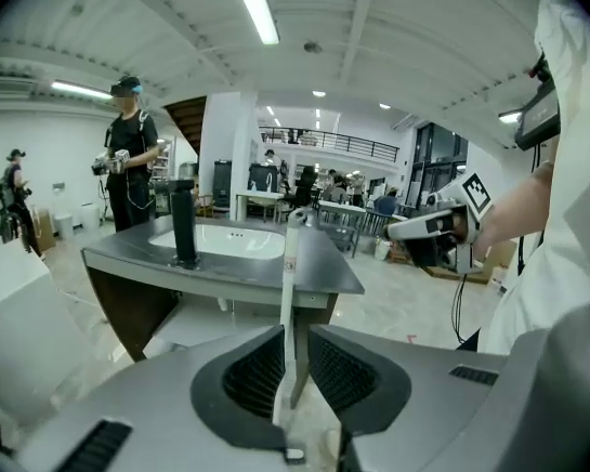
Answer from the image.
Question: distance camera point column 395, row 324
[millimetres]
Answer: 1186 mm

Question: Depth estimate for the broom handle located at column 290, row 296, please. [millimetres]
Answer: 304 mm

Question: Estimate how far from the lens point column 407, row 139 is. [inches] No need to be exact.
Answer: 225 in

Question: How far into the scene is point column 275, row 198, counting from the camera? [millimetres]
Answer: 2439 mm

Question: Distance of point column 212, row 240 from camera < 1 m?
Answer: yep

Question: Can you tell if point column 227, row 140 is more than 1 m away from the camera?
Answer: yep

